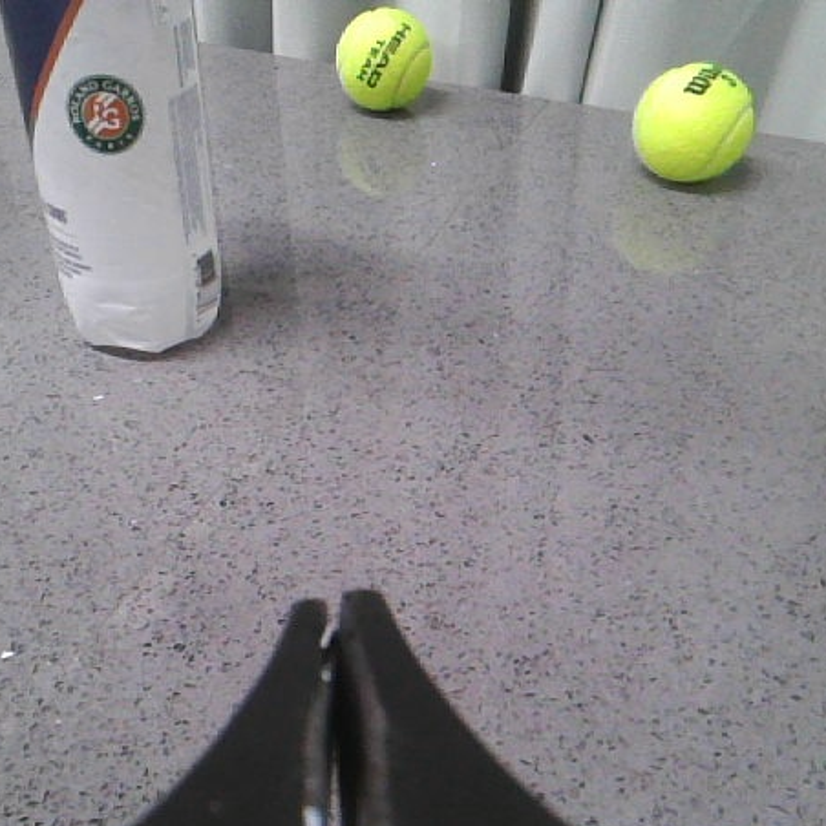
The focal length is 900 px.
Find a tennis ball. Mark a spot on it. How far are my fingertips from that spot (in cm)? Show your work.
Where the fingertips would meet: pixel (359, 664), depth ≈ 11.7 cm
Tennis ball: pixel (384, 46), depth ≈ 59.6 cm
Forward = object depth - fingertip depth = 59.6 - 11.7 = 47.9 cm
Right of the fingertips ≈ 2.9 cm
Down from the fingertips ≈ -27.6 cm
Distance = √(forward² + right² + down²) = √(47.9² + 2.9² + (-27.6)²) = 55.4 cm
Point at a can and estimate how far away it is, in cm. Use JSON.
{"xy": [108, 68], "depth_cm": 32.6}
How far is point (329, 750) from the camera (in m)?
0.09
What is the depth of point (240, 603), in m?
0.31
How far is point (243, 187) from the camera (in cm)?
55.0
